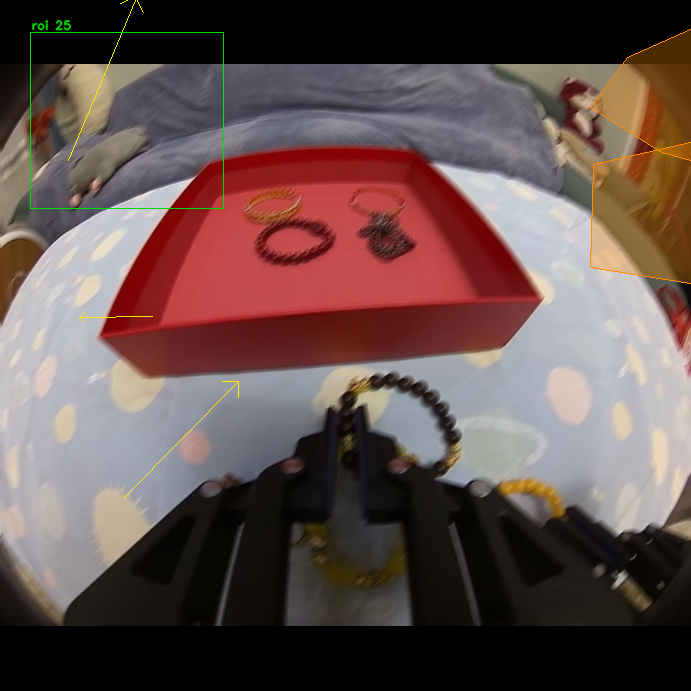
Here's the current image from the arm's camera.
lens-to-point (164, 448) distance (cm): 11.5
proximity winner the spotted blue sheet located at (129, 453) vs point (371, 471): point (371, 471)
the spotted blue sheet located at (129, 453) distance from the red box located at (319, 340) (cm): 13.6
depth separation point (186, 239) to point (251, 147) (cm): 39.3
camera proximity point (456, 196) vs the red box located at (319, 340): red box located at (319, 340)
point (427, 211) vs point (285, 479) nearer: point (285, 479)
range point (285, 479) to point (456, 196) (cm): 22.8
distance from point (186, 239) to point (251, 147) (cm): 63.9
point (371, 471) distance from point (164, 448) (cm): 11.7
